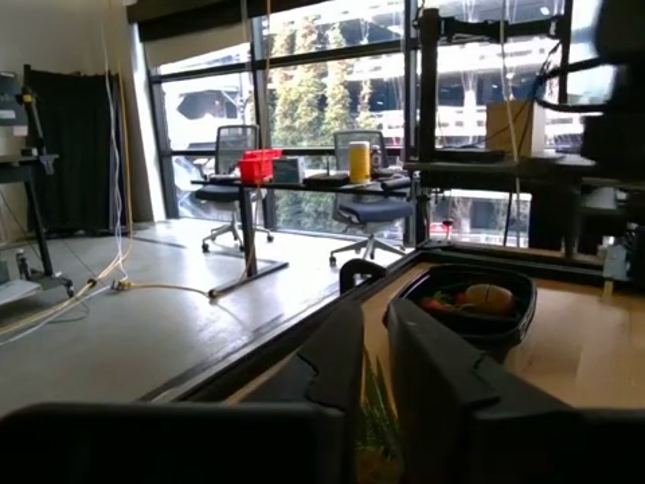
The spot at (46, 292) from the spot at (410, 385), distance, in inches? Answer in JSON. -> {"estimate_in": 136.4}
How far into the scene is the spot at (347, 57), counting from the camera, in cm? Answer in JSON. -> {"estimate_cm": 343.9}
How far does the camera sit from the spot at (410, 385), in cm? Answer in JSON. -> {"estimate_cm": 8.2}
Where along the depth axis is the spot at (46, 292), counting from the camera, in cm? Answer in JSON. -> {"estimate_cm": 297.4}
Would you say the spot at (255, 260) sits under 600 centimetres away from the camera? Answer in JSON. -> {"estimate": true}
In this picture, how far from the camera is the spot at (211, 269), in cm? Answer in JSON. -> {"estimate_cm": 330.6}
